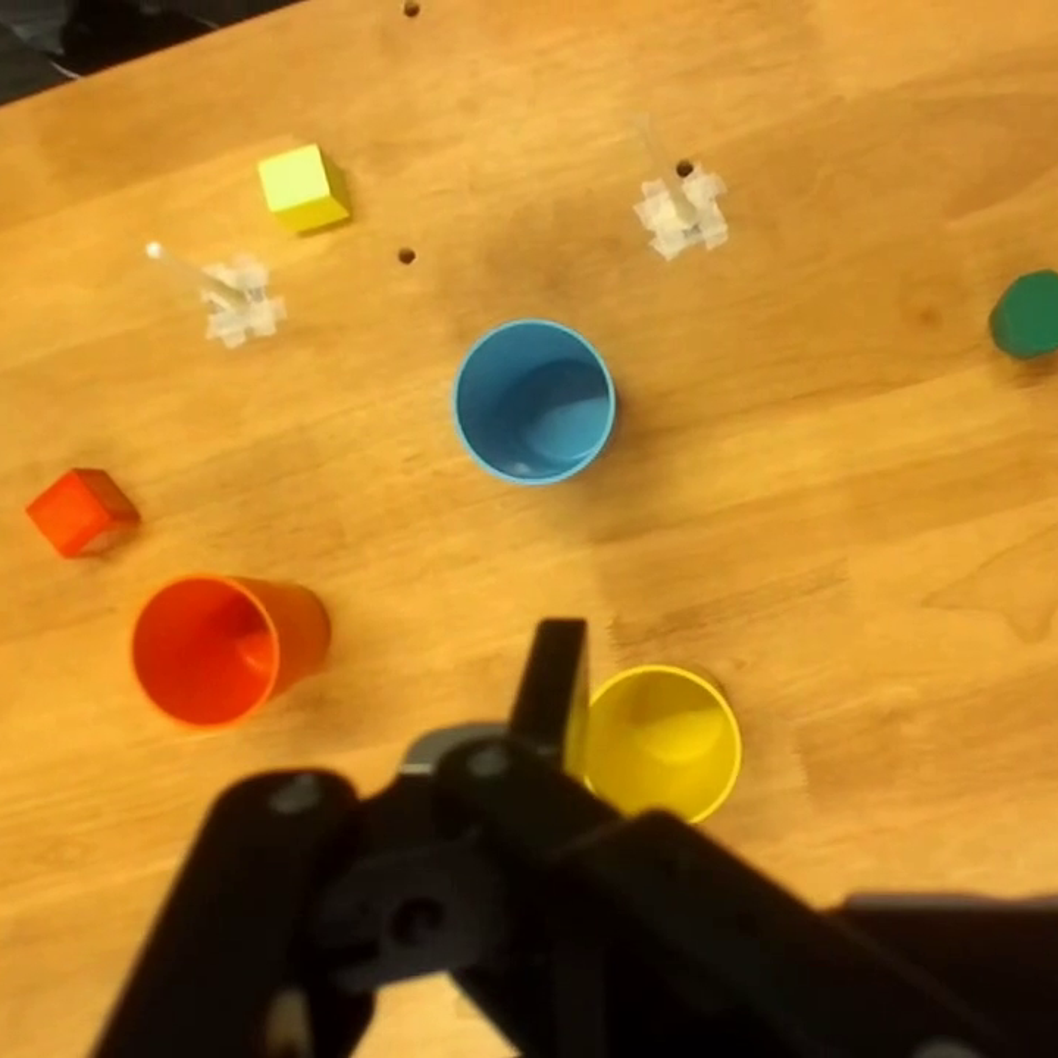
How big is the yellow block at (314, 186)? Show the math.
True size ≈ 4.2 cm
Edge pixels: (266, 201), (343, 177)
Apparent size = √((343 − 266)² + (201 − 177)²) = 81 px
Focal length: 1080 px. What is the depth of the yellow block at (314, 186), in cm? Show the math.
Depth = focal length × true size / apparent size = 1080 × 4.2 / 81 = 56.0 cm
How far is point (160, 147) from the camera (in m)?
0.604
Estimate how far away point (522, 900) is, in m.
0.104
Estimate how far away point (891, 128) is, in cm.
56.5
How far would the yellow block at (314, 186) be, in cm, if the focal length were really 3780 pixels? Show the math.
Depth = focal length × true size / apparent size = 3780 × 4.2 / 81 = 196.0 cm
